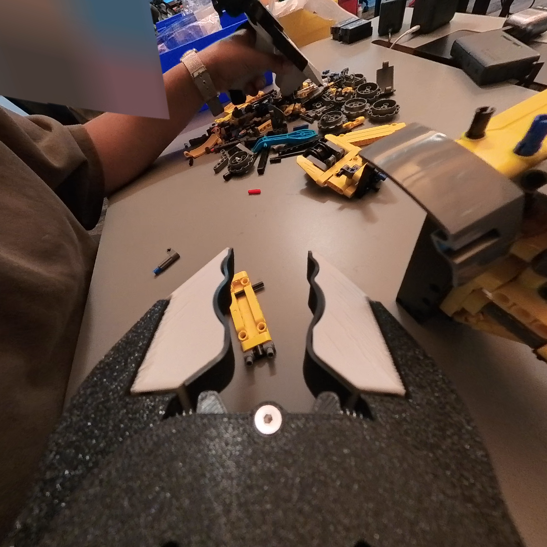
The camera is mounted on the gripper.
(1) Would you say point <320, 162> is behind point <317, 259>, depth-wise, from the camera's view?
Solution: Yep.
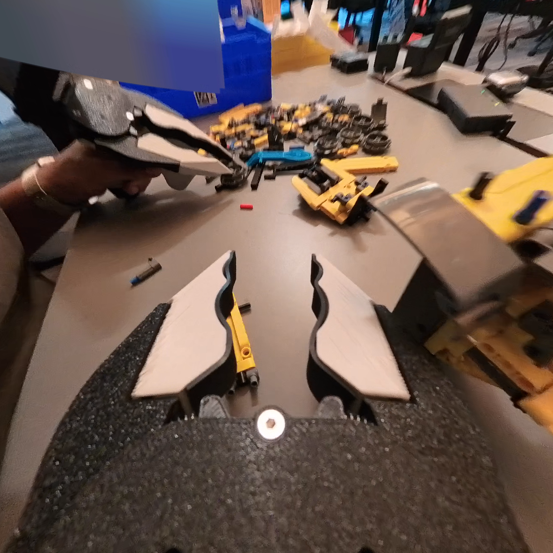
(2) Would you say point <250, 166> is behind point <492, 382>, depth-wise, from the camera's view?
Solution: Yep.
